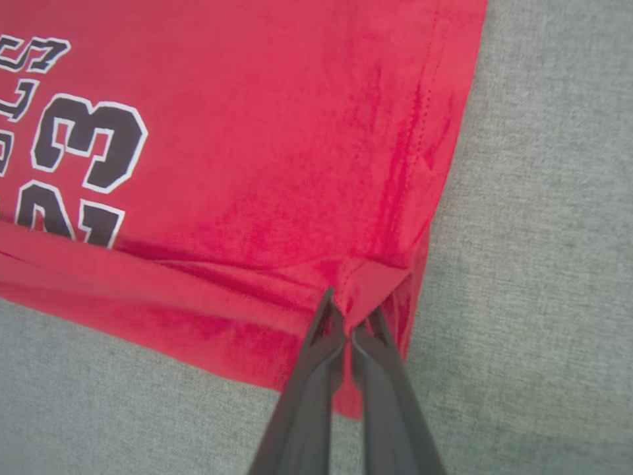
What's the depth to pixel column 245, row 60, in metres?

0.150 m

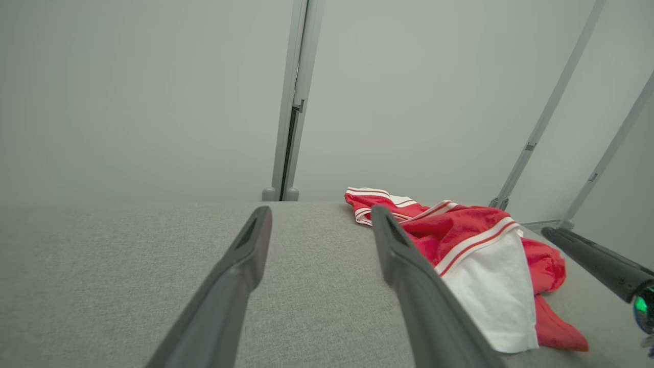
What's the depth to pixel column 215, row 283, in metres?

0.069 m

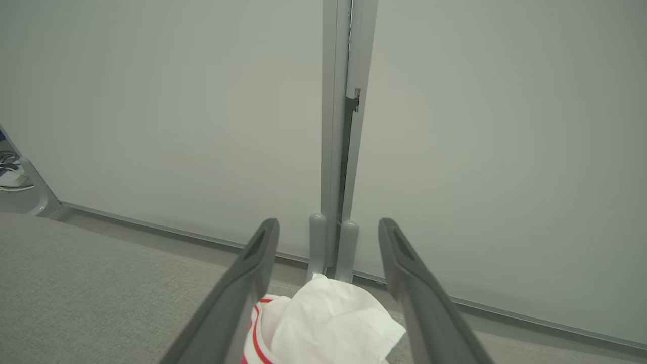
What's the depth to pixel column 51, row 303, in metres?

0.232 m

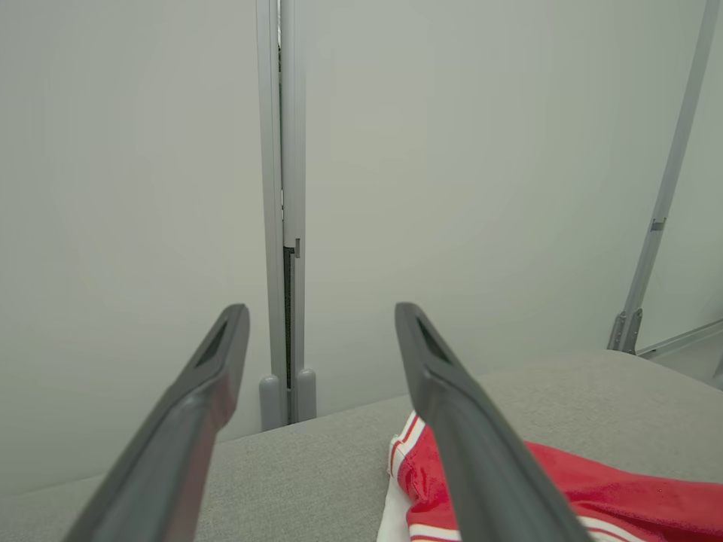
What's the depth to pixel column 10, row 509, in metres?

0.264 m

